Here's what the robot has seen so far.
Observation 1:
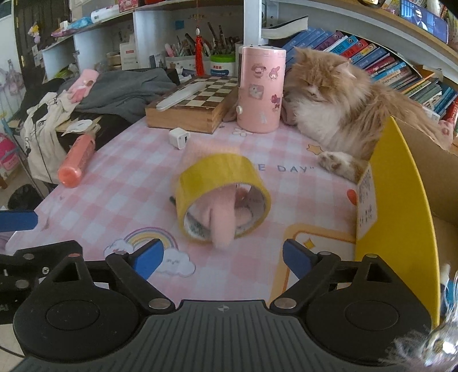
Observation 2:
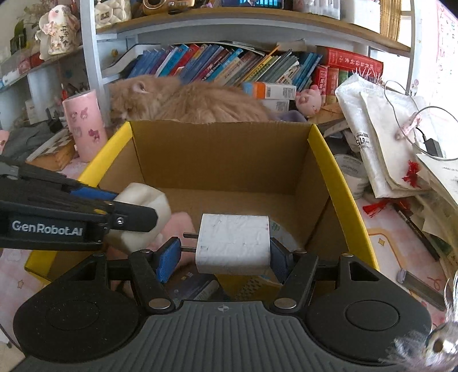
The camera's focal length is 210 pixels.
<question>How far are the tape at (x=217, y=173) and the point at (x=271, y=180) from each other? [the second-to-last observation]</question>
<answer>132 mm</answer>
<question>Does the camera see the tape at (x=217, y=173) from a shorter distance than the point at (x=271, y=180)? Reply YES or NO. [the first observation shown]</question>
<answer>YES</answer>
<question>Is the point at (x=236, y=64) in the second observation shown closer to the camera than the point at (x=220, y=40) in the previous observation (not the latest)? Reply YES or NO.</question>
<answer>YES</answer>
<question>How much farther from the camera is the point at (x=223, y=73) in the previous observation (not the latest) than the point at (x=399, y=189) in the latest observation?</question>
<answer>290 mm</answer>
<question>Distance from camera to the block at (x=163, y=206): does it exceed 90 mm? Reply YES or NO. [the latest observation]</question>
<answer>YES</answer>
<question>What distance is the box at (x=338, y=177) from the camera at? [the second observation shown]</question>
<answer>161 mm</answer>
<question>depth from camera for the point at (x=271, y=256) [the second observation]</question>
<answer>119 mm</answer>
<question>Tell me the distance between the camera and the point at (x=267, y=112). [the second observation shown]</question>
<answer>366 mm</answer>
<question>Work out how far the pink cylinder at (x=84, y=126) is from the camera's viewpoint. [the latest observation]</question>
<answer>383 mm</answer>
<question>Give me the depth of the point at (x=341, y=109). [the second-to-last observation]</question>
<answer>324 mm</answer>
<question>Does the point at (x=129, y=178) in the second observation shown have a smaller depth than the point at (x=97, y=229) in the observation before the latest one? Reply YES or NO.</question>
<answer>NO</answer>
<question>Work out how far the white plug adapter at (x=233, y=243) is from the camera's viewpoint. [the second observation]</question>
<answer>126 mm</answer>
